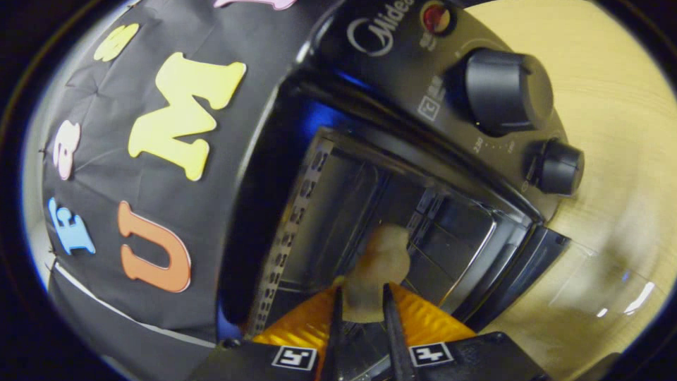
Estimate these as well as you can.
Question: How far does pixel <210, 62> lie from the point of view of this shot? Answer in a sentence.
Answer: Pixel <210, 62> is at a depth of 463 millimetres.

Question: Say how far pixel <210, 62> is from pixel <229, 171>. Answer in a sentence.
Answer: Going straight from pixel <210, 62> to pixel <229, 171> covers 380 millimetres.

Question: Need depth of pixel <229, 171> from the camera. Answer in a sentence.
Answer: From the look of it, pixel <229, 171> is 558 millimetres from the camera.

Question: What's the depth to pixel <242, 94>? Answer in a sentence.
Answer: From where the picture was taken, pixel <242, 94> is about 513 millimetres away.

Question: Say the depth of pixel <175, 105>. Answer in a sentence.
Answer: In this image, the depth of pixel <175, 105> is roughly 476 millimetres.

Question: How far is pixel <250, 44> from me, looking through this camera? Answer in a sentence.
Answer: Measured from the camera, pixel <250, 44> is 468 millimetres away.

